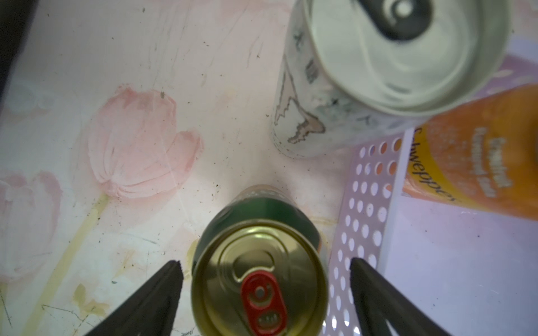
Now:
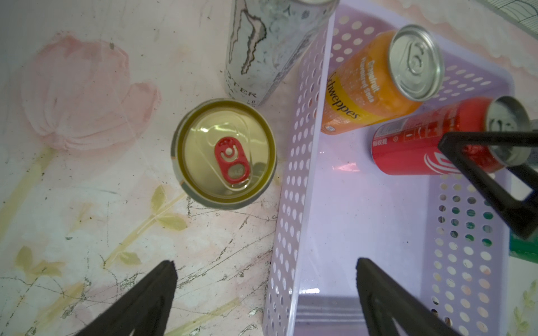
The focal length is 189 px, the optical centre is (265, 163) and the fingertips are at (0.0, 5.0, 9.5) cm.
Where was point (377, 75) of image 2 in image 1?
[509, 163]
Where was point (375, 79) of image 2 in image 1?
[504, 169]
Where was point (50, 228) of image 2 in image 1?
[100, 270]
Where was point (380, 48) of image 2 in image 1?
[522, 122]
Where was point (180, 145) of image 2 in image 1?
[201, 269]
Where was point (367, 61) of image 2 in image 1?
[488, 136]
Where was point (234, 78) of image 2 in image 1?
[280, 139]
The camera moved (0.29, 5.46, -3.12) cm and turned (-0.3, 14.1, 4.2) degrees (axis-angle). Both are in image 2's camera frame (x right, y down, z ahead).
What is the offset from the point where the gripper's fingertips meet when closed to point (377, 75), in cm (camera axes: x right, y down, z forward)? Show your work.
Match in image 1: (509, 163)
Lens distortion: small
Corrected for the turn = (509, 163) rotated by (0.3, -14.1, -4.2) degrees = (413, 150)
Parallax in y = 150 - 75 = 75 px
Pixels from centre = 150 - 163 = -13 px
Depth = (focal length · move down - pixels from centre · move ahead) / parallax = (189 · 5.46 - (-13) · (-3.12)) / 75 = (1031.94 - 40.56) / 75 = 991.38 / 75 = 13.2 cm
Right of the camera ≈ 7.8 cm
Down from the camera ≈ -5.8 cm
Offset = (right, down, depth) - fingertips = (7.8, -5.8, 13.2) - (0.0, 5.0, 9.5) = (7.8, -10.8, 3.7) cm
If I closed now, would that point be between the fingertips? no
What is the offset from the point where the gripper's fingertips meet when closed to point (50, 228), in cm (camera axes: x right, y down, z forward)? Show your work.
Match in image 1: (100, 270)
Lens distortion: small
Corrected for the turn = (100, 270) rotated by (0.3, -14.1, -4.2) degrees = (6, 319)
Parallax in y = 319 - 228 = 91 px
Pixels from centre = 319 - 163 = 156 px
Depth = (focal length · move down - pixels from centre · move ahead) / parallax = (189 · 5.46 - 156 · (-3.12)) / 91 = (1031.94 - (-486.72)) / 91 = 1518.66 / 91 = 16.7 cm
Right of the camera ≈ -19.1 cm
Down from the camera ≈ 5.4 cm
Offset = (right, down, depth) - fingertips = (-19.1, 5.4, 16.7) - (0.0, 5.0, 9.5) = (-19.1, 0.4, 7.2) cm
If I closed now, would that point be between the fingertips? no
